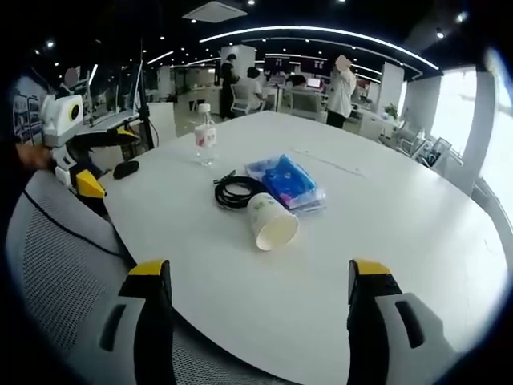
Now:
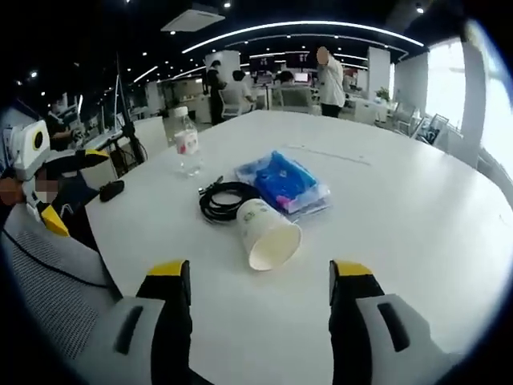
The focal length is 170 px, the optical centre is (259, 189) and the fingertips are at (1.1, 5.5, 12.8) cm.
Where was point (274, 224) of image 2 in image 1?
[278, 214]
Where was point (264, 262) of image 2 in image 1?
[268, 244]
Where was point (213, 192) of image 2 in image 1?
[226, 183]
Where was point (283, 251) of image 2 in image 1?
[282, 237]
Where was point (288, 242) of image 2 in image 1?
[288, 230]
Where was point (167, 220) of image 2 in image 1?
[182, 203]
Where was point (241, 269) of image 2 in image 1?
[247, 247]
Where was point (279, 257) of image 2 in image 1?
[278, 242]
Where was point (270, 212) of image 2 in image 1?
[276, 205]
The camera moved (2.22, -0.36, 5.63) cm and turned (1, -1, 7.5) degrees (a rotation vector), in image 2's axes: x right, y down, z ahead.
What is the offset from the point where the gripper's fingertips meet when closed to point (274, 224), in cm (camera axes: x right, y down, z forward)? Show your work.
Match in image 1: (278, 214)
Lens distortion: too large to triangulate
Depth by eye ≈ 18.8 cm
Right of the camera = (x − centre x) × depth / focal length = (274 − 259) × 18.8 / 170 = 1.7 cm
Down from the camera = (y − centre y) × depth / focal length = (224 − 189) × 18.8 / 170 = 3.9 cm
Offset = (right, down, depth) − fingertips = (1.7, 3.9, 18.8) − (1.1, 5.5, 12.8) = (0.6, -1.6, 6.0) cm
If I closed now, would that point be between the fingertips? no
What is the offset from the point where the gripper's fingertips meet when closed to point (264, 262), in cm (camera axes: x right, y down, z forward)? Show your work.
Match in image 1: (268, 244)
Lens distortion: too large to triangulate
Depth by eye ≈ 19.8 cm
Right of the camera ≈ 0.7 cm
Down from the camera ≈ 9.2 cm
Offset = (right, down, depth) − fingertips = (0.7, 9.2, 19.8) − (1.1, 5.5, 12.8) = (-0.4, 3.7, 7.0) cm
If I closed now, would that point be between the fingertips? no
